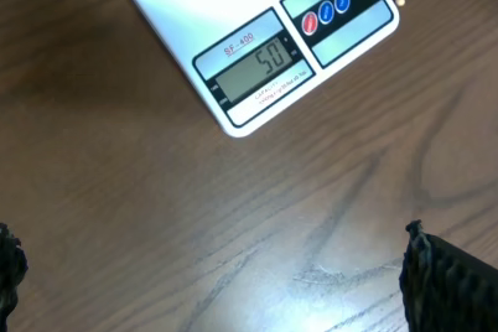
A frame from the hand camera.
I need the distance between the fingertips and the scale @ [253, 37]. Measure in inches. 8 inches
